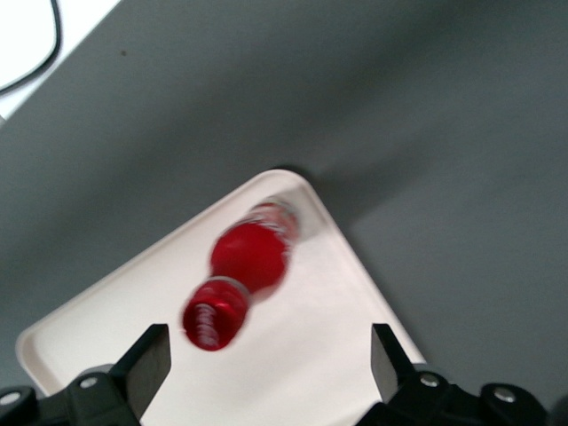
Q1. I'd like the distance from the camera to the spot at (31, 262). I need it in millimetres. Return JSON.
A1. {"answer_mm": 349}

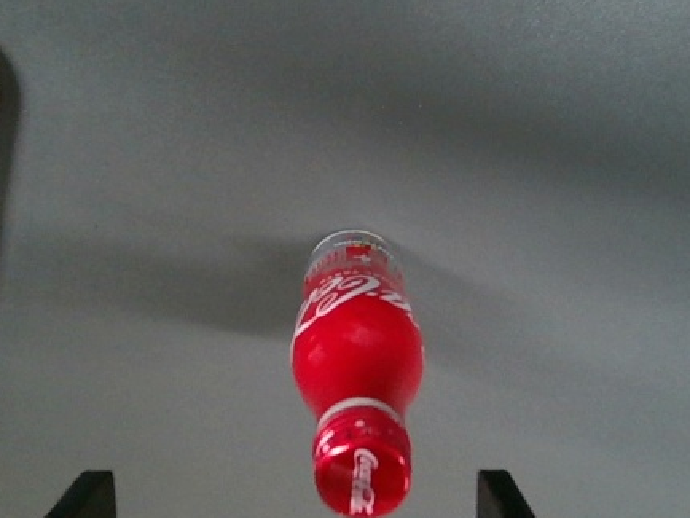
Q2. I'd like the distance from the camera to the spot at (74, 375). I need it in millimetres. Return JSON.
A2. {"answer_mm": 348}

